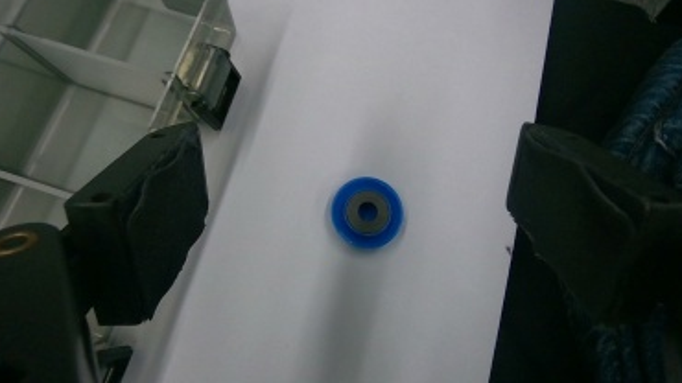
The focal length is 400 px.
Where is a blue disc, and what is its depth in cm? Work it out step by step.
Pixel: (365, 203)
Opposite edges: (332, 212), (402, 212)
Size in pixels = 402 - 332 = 70 px
True size ~ 2.9 cm
Depth = focal length * true size / size in pixels = 400 * 2.9 / 70 = 16.6 cm
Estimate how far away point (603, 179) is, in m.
0.071
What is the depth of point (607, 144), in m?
0.256
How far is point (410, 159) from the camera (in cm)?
17.8
